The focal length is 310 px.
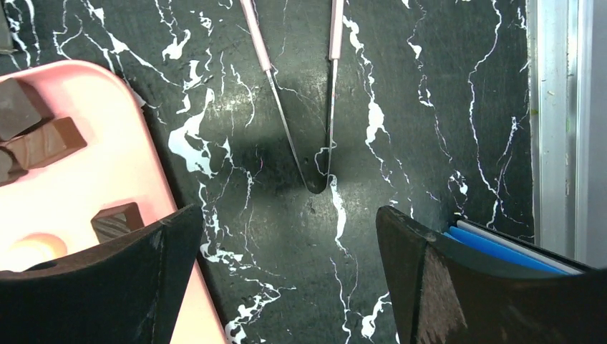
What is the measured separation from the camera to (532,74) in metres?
0.212

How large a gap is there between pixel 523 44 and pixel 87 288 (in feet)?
0.868

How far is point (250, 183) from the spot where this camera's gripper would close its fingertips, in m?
0.074

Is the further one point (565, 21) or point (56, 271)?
point (565, 21)

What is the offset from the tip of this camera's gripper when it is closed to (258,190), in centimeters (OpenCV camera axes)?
(-2.4, -0.7, 6.9)

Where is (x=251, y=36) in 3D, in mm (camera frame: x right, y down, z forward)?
(-33, -88, 195)

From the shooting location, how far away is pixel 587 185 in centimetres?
24.1

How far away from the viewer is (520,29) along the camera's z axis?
20.4 centimetres

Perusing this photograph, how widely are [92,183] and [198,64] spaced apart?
10.7 centimetres

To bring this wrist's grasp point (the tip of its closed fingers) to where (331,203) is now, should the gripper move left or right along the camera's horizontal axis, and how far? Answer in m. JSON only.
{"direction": "right", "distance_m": 0.028}

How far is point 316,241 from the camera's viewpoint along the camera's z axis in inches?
9.02

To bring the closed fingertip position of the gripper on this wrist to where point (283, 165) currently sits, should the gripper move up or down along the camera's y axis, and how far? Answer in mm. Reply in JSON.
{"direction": "up", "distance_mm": 25}

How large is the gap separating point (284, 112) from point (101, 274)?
0.152 m

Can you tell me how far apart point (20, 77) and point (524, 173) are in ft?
1.101

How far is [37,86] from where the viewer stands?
0.189 meters

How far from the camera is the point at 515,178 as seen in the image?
227mm

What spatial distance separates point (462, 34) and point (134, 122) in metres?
0.221

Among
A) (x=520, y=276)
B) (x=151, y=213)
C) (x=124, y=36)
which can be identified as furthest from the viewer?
(x=151, y=213)

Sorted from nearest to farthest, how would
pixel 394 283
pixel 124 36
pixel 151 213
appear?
pixel 394 283, pixel 124 36, pixel 151 213

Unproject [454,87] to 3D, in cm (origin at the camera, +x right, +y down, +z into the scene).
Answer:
(10.2, -6.0, 21.0)

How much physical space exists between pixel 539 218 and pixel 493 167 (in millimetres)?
66

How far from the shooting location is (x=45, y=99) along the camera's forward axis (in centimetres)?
19.2

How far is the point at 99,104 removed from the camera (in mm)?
195

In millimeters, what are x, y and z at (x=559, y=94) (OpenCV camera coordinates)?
(184, -58, 222)

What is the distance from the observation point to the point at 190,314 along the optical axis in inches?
9.14

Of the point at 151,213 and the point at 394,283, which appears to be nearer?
the point at 394,283

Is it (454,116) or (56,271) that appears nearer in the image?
(56,271)
